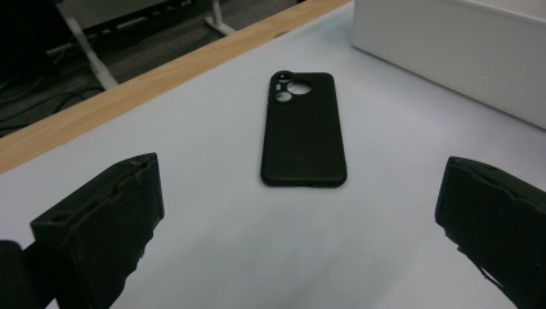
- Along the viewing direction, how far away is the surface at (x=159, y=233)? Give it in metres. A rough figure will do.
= 0.22
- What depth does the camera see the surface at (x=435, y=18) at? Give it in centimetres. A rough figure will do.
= 28
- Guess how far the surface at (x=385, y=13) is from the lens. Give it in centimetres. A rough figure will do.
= 32
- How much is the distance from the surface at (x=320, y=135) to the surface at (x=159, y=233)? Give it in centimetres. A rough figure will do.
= 17
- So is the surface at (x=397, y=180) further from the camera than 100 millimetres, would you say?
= Yes
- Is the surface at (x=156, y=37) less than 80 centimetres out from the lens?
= No
